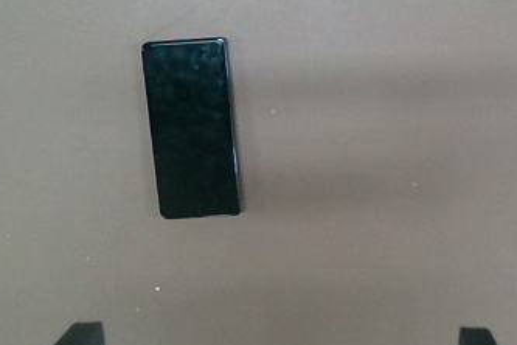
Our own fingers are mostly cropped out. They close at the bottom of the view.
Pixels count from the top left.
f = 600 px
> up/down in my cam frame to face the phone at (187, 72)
Up, toward the phone at (187, 72).
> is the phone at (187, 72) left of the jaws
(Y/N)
Y
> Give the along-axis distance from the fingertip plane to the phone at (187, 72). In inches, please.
14.3 in ahead.
